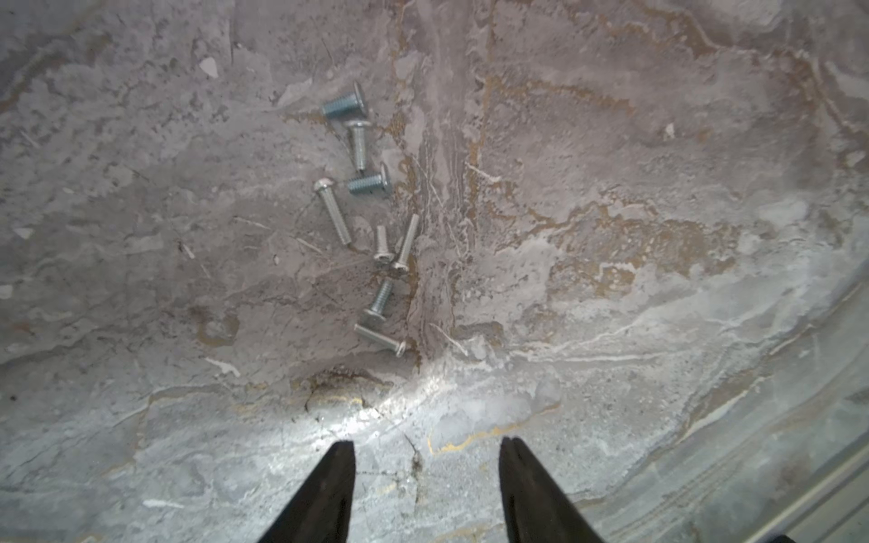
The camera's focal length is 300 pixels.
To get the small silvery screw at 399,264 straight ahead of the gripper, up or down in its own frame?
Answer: up
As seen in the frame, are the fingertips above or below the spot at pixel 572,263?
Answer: below
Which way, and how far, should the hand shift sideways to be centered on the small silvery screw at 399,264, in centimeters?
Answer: left by 1.1
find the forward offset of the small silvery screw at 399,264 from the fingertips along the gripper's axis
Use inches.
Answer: 1.8
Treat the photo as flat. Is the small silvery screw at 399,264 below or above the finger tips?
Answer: above
